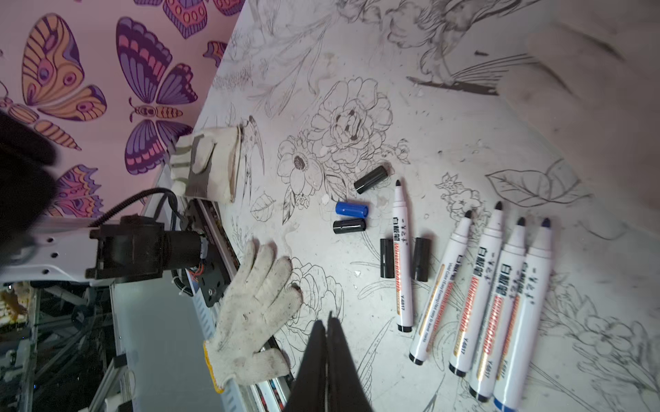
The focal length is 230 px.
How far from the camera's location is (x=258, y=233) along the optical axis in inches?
13.87

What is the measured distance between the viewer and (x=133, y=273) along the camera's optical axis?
0.323 m

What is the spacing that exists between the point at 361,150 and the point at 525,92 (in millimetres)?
140

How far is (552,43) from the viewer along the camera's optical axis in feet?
0.532

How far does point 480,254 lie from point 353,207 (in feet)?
0.381

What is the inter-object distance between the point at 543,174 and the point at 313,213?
0.214 m

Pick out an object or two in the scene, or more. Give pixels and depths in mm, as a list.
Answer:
- table [446,124]: 207 mm
- glove [255,306]: 331 mm
- pens [478,292]: 174 mm
- pen caps [352,209]: 245 mm

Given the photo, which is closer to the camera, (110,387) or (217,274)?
(217,274)

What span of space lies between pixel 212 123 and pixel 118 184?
13.33 inches

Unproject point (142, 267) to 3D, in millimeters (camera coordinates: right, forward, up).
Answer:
(-256, 327, -87)

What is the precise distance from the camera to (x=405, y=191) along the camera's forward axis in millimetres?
224

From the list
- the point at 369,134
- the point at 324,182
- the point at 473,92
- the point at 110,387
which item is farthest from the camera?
the point at 110,387

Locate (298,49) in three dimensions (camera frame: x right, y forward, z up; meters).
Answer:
(-0.037, 0.336, 0.206)

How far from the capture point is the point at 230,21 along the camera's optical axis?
0.510 metres

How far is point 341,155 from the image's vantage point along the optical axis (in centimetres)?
27.4

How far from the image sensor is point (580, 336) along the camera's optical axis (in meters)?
0.149

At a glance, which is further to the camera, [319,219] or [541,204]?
[319,219]

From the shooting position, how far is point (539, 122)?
6.52 inches
